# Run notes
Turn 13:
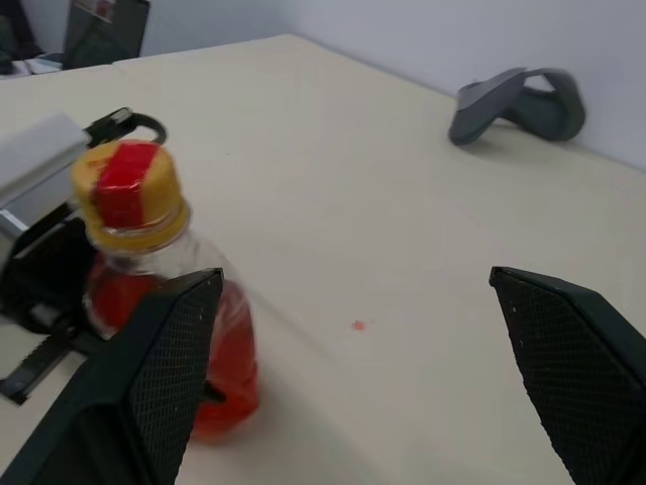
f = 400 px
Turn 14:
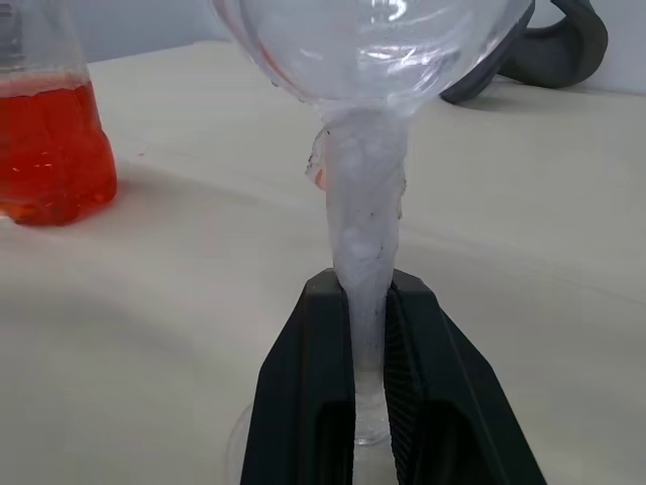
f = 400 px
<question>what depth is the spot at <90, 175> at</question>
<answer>Roughly 22.7 centimetres.</answer>
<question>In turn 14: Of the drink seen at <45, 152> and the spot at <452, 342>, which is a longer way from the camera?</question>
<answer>The more distant is the drink seen at <45, 152>.</answer>
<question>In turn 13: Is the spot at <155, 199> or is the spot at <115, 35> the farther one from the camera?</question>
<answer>I'd go with the spot at <115, 35>.</answer>
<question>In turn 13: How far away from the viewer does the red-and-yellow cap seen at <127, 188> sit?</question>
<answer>I'd estimate 10.4 centimetres.</answer>
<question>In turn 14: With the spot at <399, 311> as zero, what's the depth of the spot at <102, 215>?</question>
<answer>About 15.2 centimetres further away.</answer>
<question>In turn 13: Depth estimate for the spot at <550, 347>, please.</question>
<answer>Its depth is about 7.8 centimetres.</answer>
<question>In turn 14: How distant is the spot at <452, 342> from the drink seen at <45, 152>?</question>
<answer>Approximately 22.6 centimetres.</answer>
